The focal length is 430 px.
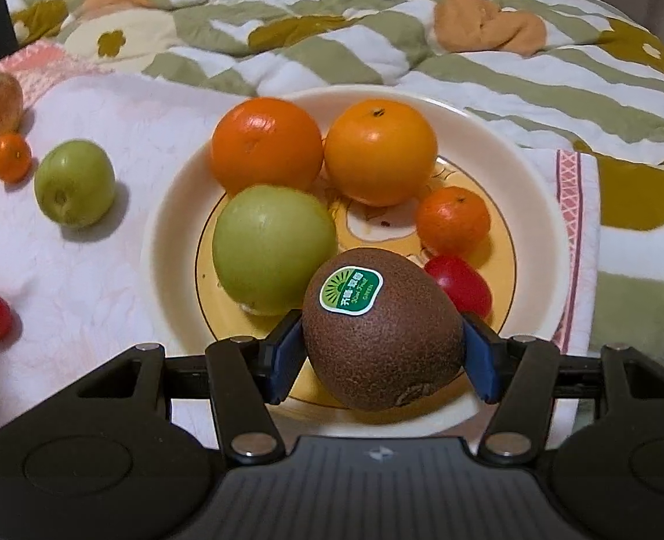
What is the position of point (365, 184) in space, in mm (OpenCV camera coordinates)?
(16, -41, 207)

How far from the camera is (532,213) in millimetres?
200

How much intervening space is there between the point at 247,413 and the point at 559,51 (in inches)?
31.30

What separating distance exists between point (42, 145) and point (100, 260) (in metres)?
0.15

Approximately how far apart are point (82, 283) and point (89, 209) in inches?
1.67

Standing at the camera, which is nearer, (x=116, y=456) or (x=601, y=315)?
(x=116, y=456)

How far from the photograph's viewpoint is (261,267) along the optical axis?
0.564 feet

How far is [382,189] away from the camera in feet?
0.68

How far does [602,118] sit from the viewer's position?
0.53 meters

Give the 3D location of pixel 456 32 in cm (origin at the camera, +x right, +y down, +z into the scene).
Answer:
(20.7, -40.0, 63.5)

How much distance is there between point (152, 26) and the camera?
2.249 ft

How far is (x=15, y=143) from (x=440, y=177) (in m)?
0.31

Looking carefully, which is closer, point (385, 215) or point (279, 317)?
point (279, 317)

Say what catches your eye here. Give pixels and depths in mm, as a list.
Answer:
- brown kiwi (383, 333): 116 mm
- small tangerine (453, 219): 193 mm
- cream plate (170, 230): 205 mm
- green apple (274, 257): 170 mm

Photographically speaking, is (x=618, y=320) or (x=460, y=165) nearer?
(x=460, y=165)

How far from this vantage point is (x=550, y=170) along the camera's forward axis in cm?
26.0

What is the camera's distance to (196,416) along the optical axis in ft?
0.59

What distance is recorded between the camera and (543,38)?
0.63 meters
